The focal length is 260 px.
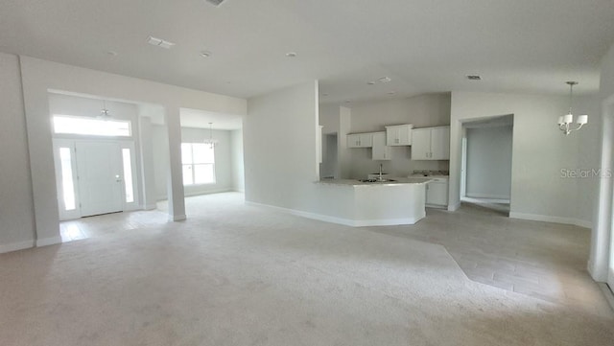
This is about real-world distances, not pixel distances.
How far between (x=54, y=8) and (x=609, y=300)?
6.22m

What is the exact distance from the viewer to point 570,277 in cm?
306

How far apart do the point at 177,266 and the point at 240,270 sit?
87 cm

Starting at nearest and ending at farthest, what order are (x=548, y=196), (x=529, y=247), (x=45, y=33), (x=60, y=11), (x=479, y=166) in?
(x=60, y=11), (x=45, y=33), (x=529, y=247), (x=548, y=196), (x=479, y=166)

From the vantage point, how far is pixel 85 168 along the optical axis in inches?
252

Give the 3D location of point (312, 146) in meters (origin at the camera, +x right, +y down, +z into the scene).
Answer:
(0.12, -0.59, 5.84)

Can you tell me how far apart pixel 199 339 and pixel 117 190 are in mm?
6448

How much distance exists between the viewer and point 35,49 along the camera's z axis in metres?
3.77

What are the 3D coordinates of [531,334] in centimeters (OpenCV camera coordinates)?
(178, 127, 209)

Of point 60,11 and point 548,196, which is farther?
point 548,196

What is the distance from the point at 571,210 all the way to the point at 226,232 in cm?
689

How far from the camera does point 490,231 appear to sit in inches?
192

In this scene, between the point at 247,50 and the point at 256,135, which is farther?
the point at 256,135

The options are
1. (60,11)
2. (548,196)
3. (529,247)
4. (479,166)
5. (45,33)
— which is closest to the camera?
(60,11)

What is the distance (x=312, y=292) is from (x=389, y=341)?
928 millimetres

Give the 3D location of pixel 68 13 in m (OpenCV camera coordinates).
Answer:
(-2.51, -1.67, 2.78)

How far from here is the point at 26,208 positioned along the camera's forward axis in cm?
420

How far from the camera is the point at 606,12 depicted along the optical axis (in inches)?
87.5

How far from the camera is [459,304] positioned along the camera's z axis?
2500mm

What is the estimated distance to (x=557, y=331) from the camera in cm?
213

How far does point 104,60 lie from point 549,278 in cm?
683

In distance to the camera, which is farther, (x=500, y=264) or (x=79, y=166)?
(x=79, y=166)

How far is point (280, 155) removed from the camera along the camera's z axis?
6551mm
